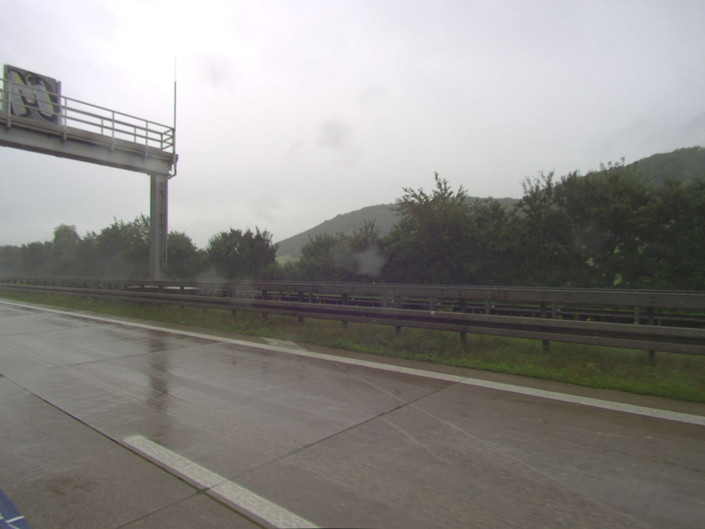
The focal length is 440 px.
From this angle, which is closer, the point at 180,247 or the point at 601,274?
the point at 601,274

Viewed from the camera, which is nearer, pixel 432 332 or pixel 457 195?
pixel 432 332

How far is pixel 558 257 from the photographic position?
98.6 feet

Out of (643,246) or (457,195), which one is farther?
(457,195)

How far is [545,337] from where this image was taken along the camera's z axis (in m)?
6.58

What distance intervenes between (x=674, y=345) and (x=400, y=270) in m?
31.1

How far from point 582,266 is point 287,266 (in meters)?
27.0

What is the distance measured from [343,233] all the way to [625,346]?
3667 centimetres

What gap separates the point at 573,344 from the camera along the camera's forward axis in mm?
6699

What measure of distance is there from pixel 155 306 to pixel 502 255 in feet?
84.6

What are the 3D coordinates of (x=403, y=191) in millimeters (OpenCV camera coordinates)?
(4013, -5549, 34955)

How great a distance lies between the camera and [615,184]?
90.0 ft

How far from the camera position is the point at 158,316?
1295cm

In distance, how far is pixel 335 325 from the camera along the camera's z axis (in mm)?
10014

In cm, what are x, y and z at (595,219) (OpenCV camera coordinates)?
(1473, -263, 2759)

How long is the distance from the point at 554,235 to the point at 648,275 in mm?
5561

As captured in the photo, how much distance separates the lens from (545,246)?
3025 cm

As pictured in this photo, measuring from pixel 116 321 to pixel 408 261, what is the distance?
2650 centimetres

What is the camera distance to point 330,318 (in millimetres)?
9049

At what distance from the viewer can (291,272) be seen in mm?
43911

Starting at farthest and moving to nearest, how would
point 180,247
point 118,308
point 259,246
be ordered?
point 180,247
point 259,246
point 118,308

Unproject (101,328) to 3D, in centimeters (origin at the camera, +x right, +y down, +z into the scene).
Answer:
(-658, 163, 1116)

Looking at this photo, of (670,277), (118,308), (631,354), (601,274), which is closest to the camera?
(631,354)
